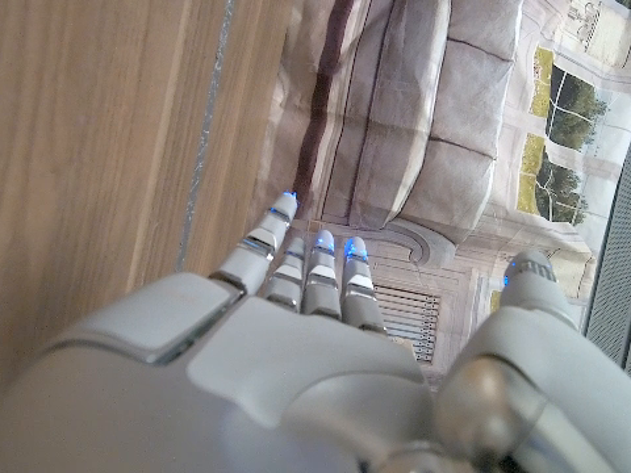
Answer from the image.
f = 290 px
1. Is pixel [88, 30] nearer to the camera than pixel [383, 229], or the other way round?
Pixel [88, 30]
2. Please report the distance between the lens and pixel [430, 114]. Roughly is fine.
Roughly 21 inches
3. Work out how far pixel [430, 114] is from pixel [88, 30]. Roughly is fine.
Roughly 20 inches
